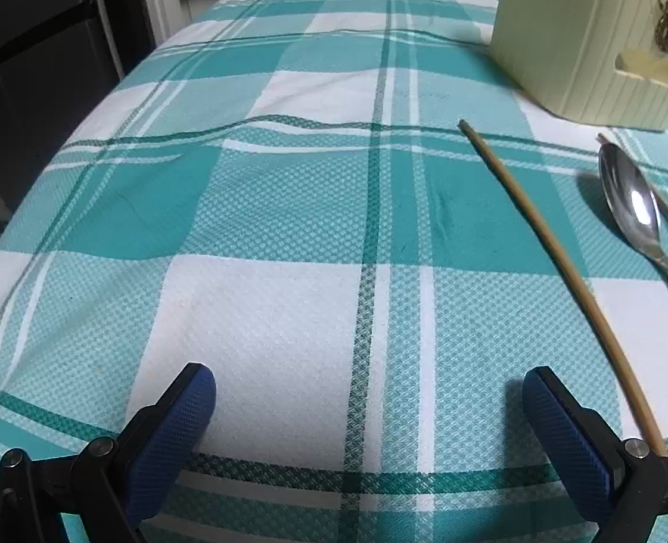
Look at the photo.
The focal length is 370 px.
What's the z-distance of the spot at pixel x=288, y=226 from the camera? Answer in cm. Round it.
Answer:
Approx. 15 centimetres.
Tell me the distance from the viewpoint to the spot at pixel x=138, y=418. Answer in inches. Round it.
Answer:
Approx. 3 inches.
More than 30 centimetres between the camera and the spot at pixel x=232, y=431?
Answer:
No.
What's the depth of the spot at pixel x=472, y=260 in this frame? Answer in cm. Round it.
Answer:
Approx. 14 centimetres.
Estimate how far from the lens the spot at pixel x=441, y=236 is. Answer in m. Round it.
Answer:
Approx. 0.15 metres.
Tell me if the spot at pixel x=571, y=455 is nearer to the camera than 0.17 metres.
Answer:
Yes.
